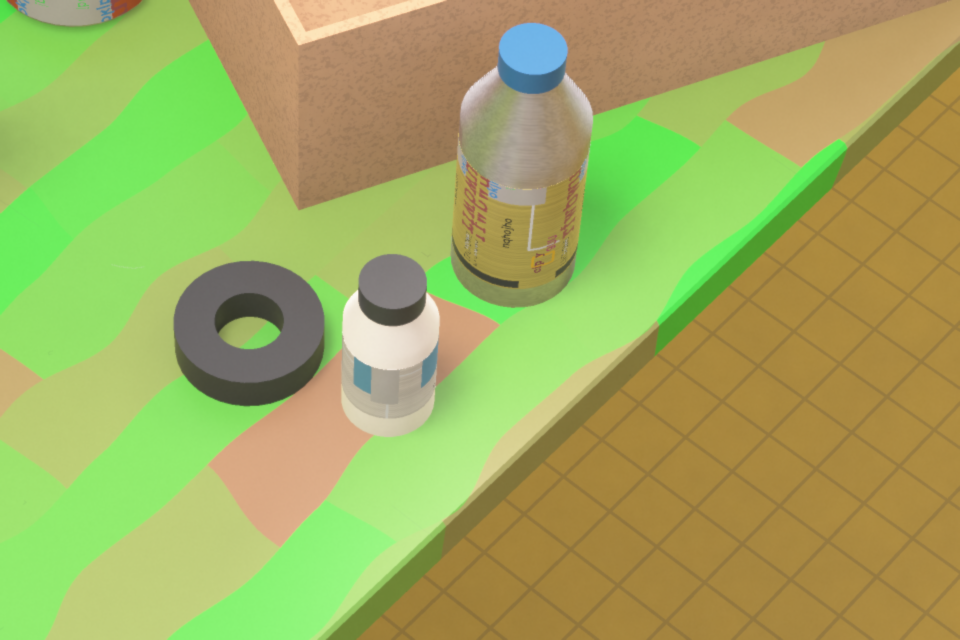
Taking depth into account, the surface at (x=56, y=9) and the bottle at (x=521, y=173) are 0.29 m apart.
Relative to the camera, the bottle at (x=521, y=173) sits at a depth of 1.30 m.
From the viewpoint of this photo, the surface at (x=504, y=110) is 1.29 m away.
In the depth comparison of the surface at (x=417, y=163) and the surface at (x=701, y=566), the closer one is the surface at (x=417, y=163).
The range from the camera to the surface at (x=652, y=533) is 2.26 m.
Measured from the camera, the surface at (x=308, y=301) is 1.35 m away.
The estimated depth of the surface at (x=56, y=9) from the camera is 1.45 m.
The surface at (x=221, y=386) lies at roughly 1.33 m from the camera.
